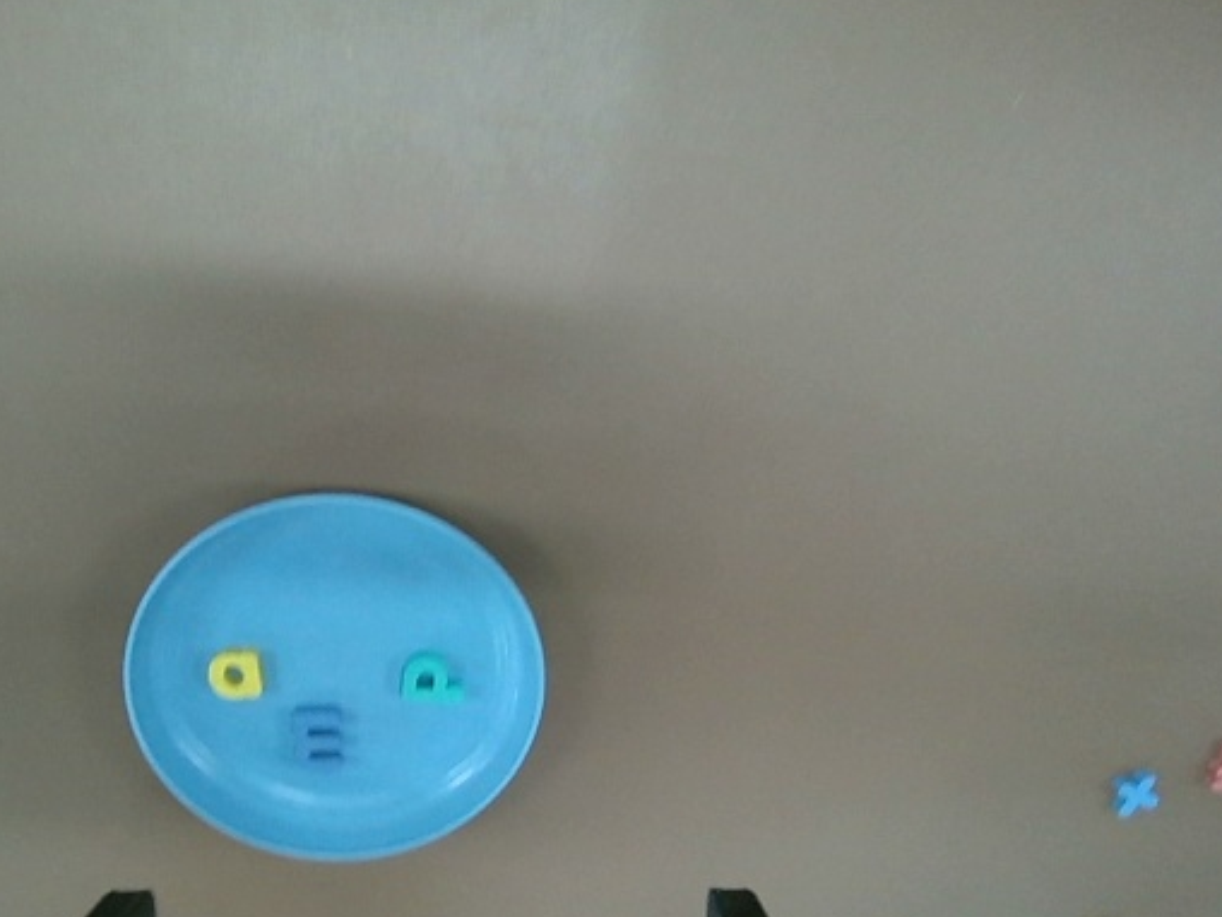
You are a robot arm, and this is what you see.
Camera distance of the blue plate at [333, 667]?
45.8cm
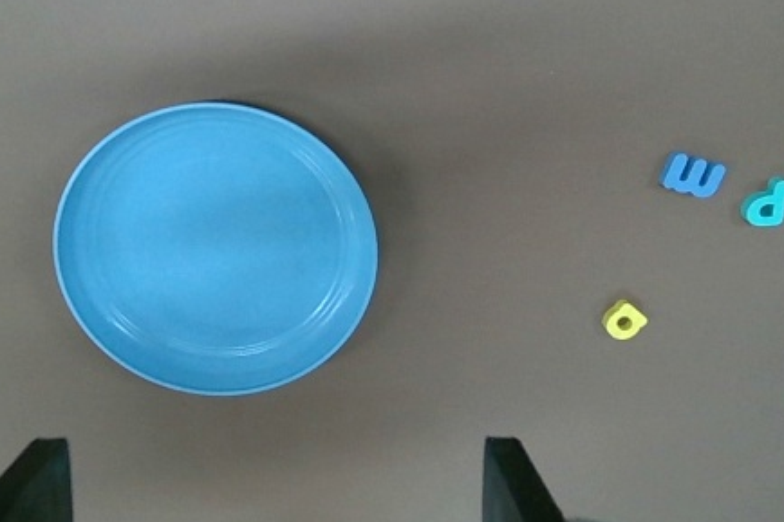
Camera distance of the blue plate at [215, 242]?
44.5cm
